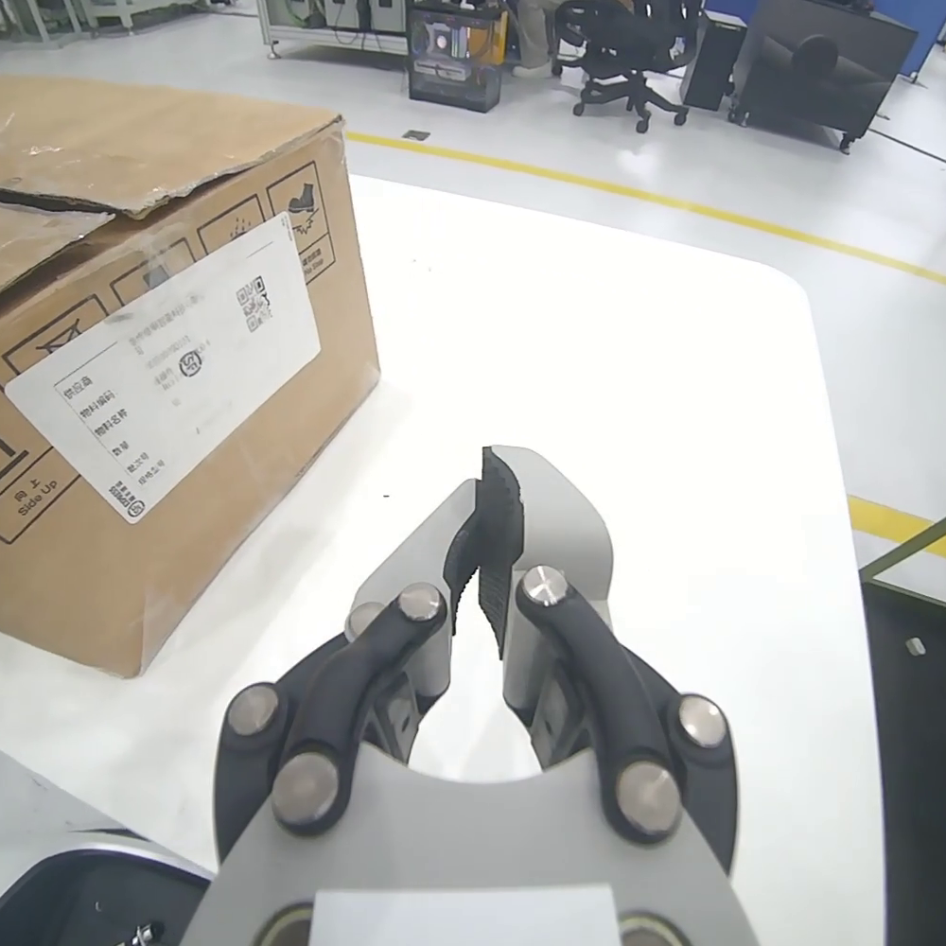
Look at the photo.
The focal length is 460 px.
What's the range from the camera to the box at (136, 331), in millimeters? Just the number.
157
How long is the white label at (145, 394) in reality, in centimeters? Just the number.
13.0
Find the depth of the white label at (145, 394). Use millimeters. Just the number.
168
